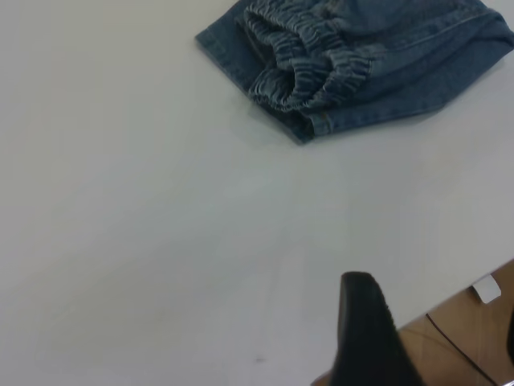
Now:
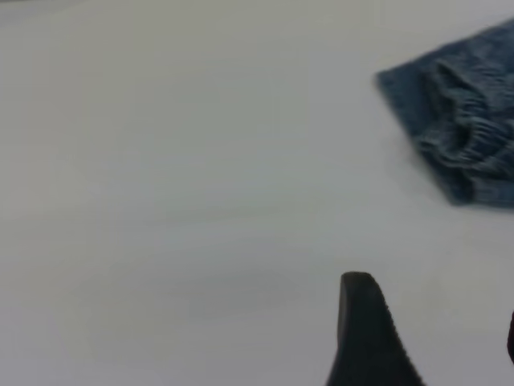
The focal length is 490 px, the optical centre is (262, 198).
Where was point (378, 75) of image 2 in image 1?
[198, 38]
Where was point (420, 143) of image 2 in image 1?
[253, 97]
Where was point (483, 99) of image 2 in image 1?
[297, 37]
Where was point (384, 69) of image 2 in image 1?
[202, 31]
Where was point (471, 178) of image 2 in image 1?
[308, 117]
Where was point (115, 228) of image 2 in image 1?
out of view
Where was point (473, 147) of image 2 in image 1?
[298, 89]
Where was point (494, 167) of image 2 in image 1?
[324, 100]
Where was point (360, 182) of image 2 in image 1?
[211, 150]
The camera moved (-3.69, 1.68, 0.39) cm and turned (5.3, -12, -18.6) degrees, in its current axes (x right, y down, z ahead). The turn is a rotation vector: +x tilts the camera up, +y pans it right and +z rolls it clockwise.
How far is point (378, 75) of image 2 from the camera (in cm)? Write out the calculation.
In image 1: (198, 38)
Lens distortion: small
Without the rotation = (198, 38) rotated by (-5.3, 12, 18.6) degrees = (346, 90)
Parallax in x = 346 − 378 = -32 px
Pixels from centre = 346 − 262 = 84 px
Depth = (focal length × move right − pixels from centre × move ahead) ÷ parallax = (490 × (-3.69) − 84 × 0.39) ÷ (-32) = (-1808.1 − 32.76) ÷ (-32) = -1840.86 ÷ (-32) = 57.5 cm
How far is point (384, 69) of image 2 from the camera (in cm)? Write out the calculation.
In image 1: (202, 31)
Lens distortion: small
Without the rotation = (202, 31) rotated by (-5.3, 12, 18.6) degrees = (352, 85)
Parallax in x = 352 − 384 = -32 px
Pixels from centre = 352 − 262 = 90 px
Depth = (focal length × move right − pixels from centre × move ahead) ÷ parallax = (490 × (-3.69) − 90 × 0.39) ÷ (-32) = (-1808.1 − 35.1) ÷ (-32) = -1843.2 ÷ (-32) = 57.6 cm
